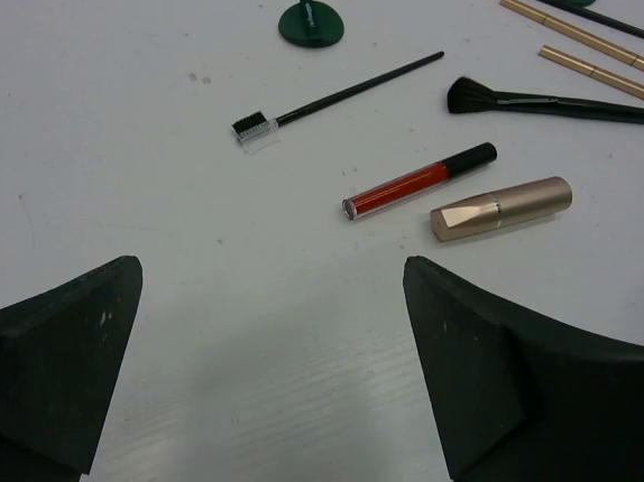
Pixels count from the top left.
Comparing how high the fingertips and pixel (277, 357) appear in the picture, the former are higher.
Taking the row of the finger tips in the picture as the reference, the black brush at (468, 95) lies above it.
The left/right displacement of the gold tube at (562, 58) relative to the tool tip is 214 mm to the right.
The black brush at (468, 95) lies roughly 222 mm from the fingertips.
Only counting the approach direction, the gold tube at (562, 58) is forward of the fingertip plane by 220 mm.
